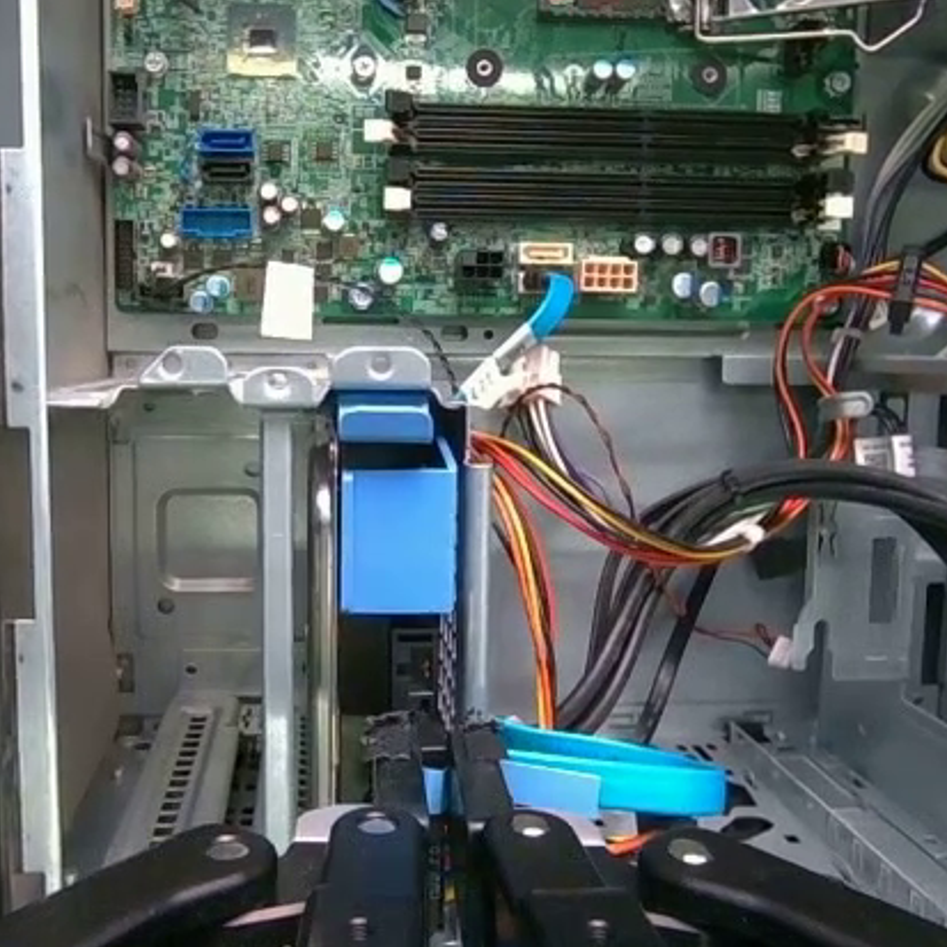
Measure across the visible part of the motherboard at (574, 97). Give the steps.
True size ~ 25.0 cm
Edge pixels: (111, 97), (854, 97)
Apparent size = 854 - 111 = 743 px
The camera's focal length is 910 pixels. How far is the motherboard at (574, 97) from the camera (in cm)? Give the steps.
Depth = focal length * true size / apparent size = 910 * 25.0 / 743 = 30.6 cm
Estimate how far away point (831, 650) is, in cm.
28.1
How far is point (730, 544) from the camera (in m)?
0.27
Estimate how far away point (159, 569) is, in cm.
32.5
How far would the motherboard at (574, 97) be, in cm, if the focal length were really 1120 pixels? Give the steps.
Depth = focal length * true size / apparent size = 1120 * 25.0 / 743 = 37.7 cm
